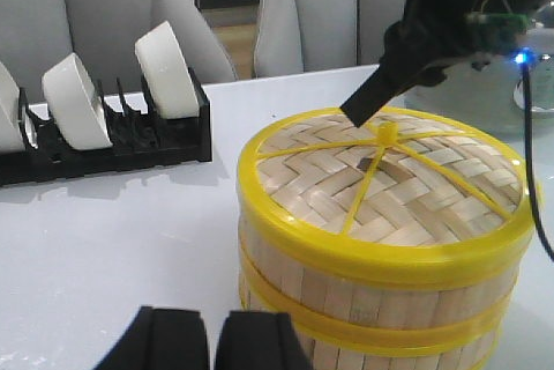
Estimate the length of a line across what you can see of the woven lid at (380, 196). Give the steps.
True span ≈ 19.4 cm
Edges: (241, 196), (524, 196)
Span in the image = 524 − 241 = 283 px
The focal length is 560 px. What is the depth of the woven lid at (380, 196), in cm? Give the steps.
Distance = focal length × true span ÷ span in the image = 560 × 19.4 ÷ 283 = 38.4 cm
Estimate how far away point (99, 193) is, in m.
0.66
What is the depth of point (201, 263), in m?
0.56
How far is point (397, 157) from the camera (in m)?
0.41
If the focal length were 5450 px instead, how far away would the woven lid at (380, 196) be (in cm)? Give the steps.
Distance = focal length × true span ÷ span in the image = 5450 × 19.4 ÷ 283 = 373.6 cm
